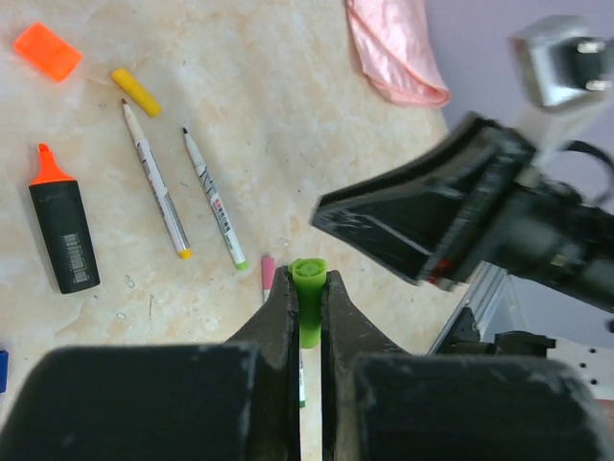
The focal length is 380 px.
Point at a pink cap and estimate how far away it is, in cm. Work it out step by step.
Location: (267, 263)
Edge pixels: (268, 256), (268, 289)
Size in pixels = 289 - 256 = 33 px
Real size ≈ 3.1 cm
Distance from the camera = focal length * real size / size in pixels = 380 * 3.1 / 33 = 35.7 cm
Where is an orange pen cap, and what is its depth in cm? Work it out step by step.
Location: (39, 45)
Edge pixels: (36, 66), (58, 37)
Size in pixels = sqrt((58 - 36)^2 + (66 - 37)^2) = 36 px
Real size ≈ 2.5 cm
Distance from the camera = focal length * real size / size in pixels = 380 * 2.5 / 36 = 26.4 cm
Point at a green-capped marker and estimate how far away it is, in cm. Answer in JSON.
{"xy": [308, 273], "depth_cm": 12.5}
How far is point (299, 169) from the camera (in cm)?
41.6
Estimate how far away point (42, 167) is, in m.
0.24
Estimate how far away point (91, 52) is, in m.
0.28
